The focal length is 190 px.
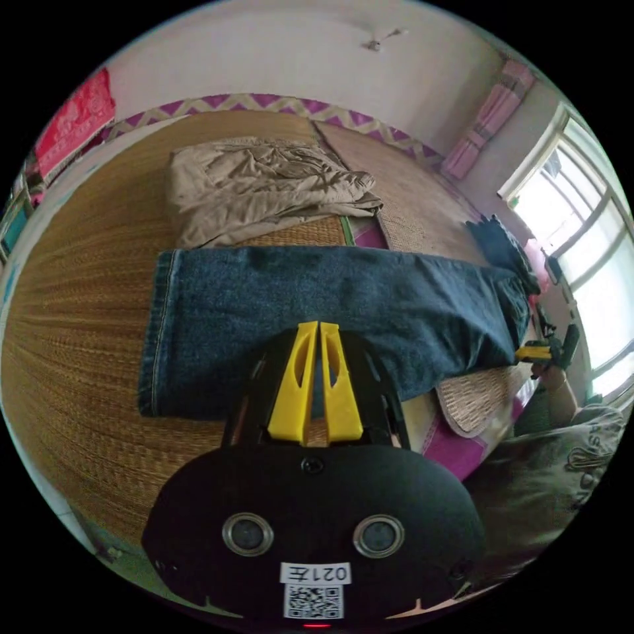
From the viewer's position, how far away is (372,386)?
79mm

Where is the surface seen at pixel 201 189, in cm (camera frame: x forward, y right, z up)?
(20.7, -18.5, 20.6)

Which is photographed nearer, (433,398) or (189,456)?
(189,456)

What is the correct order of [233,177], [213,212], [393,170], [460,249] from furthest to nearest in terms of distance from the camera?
[393,170]
[460,249]
[233,177]
[213,212]

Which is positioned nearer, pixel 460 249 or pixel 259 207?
pixel 259 207

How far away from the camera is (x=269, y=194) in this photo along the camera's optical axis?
0.210 meters

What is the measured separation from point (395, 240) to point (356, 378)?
367 millimetres

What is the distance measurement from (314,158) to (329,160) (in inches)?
1.74

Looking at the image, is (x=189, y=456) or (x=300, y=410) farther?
(x=189, y=456)

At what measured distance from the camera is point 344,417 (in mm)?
66

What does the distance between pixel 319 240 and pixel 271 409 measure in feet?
0.845

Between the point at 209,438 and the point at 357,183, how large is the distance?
18.99 inches

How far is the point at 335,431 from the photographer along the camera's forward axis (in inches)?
2.43

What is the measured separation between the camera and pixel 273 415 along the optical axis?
0.221 feet

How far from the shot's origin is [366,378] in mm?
82

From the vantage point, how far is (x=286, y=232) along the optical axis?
25.8cm

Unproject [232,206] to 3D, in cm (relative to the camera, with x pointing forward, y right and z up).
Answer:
(19.1, -11.0, 14.6)

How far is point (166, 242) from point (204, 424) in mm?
245

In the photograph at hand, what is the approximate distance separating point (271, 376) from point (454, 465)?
0.345m

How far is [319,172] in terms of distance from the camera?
308 mm

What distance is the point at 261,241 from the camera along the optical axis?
0.236 meters

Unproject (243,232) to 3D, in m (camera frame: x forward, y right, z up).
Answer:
(0.215, -0.101, 0.119)

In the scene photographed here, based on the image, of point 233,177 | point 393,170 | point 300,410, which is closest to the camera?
point 300,410
